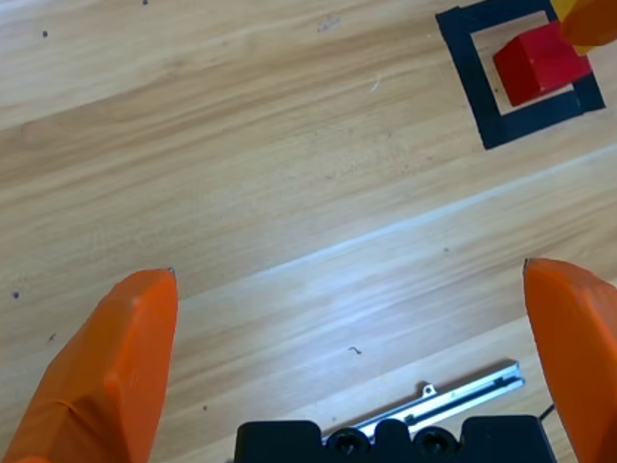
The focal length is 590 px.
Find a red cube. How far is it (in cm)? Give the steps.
Pixel: (540, 63)
Endpoints: (529, 32), (553, 91)
Size in the image = sqrt((553 - 529)**2 + (91 - 32)**2) = 64 px
True size ~ 4.2 cm
Distance = focal length * true size / size in the image = 590 * 4.2 / 64 = 38.7 cm
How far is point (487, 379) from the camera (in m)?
0.390
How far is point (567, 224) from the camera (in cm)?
41.6
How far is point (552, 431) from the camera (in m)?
0.402
